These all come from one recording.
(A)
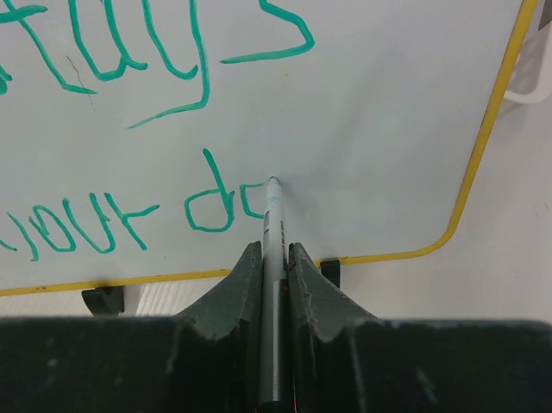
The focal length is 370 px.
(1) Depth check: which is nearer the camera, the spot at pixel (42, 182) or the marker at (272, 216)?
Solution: The marker at (272, 216).
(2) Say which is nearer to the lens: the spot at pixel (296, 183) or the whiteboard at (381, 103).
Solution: The whiteboard at (381, 103).
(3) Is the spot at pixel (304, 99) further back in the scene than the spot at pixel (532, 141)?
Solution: No.
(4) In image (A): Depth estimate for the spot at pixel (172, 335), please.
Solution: Around 3.6 cm.
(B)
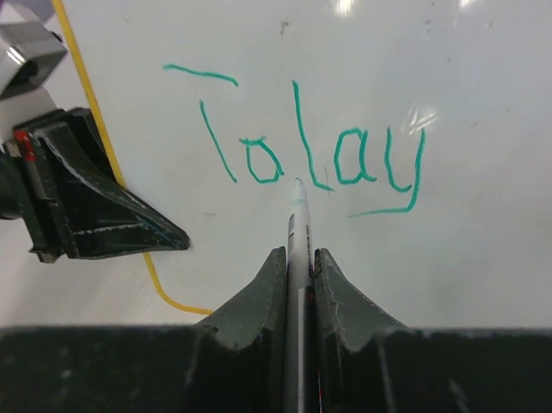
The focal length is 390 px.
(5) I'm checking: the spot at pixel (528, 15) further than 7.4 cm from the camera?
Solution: Yes.
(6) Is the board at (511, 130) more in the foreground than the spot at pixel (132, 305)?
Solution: Yes.
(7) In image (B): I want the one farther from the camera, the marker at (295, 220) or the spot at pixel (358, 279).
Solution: The spot at pixel (358, 279).
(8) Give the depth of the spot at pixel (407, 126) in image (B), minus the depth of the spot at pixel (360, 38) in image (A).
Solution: 4.8 cm.
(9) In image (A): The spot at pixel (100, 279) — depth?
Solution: Around 25.0 cm.
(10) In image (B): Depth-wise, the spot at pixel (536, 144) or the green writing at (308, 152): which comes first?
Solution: The spot at pixel (536, 144).
